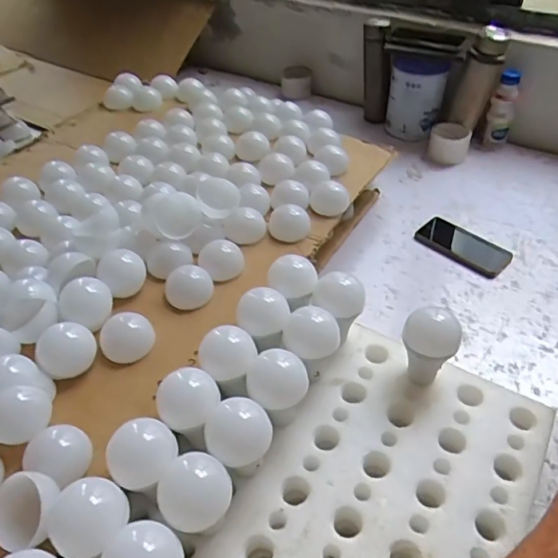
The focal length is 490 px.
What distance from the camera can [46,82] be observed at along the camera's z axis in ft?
4.838

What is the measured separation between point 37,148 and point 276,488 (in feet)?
2.824

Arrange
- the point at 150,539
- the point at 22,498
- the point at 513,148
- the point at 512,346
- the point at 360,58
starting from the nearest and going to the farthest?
the point at 150,539
the point at 22,498
the point at 512,346
the point at 513,148
the point at 360,58

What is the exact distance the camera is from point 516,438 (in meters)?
0.558

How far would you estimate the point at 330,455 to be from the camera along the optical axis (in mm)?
554

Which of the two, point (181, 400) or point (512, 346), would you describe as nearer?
point (181, 400)

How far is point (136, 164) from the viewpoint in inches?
35.90

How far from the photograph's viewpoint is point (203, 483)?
0.445 meters

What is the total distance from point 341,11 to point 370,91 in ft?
0.842

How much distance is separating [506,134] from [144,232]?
2.913ft

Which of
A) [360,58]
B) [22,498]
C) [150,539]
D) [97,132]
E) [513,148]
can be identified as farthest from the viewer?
[360,58]

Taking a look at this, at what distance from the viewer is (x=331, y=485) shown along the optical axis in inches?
20.63

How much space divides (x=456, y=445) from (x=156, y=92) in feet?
3.258

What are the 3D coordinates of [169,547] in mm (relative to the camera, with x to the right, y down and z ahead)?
(-92, 225, 415)

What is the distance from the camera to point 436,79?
1119 millimetres

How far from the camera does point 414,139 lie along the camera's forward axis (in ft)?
4.047

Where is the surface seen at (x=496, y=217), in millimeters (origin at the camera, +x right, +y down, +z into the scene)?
(434, -122, 990)

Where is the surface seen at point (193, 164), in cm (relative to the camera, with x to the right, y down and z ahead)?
(-15.9, -21.4, 92.4)

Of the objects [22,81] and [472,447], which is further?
[22,81]

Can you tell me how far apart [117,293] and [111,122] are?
21.57 inches

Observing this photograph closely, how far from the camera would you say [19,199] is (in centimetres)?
82.9

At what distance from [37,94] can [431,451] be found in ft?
4.768
